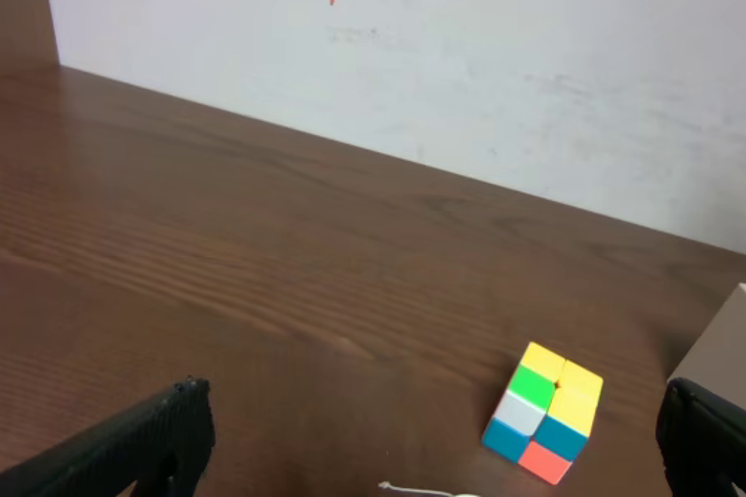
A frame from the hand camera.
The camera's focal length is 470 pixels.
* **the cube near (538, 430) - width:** 4.9 cm
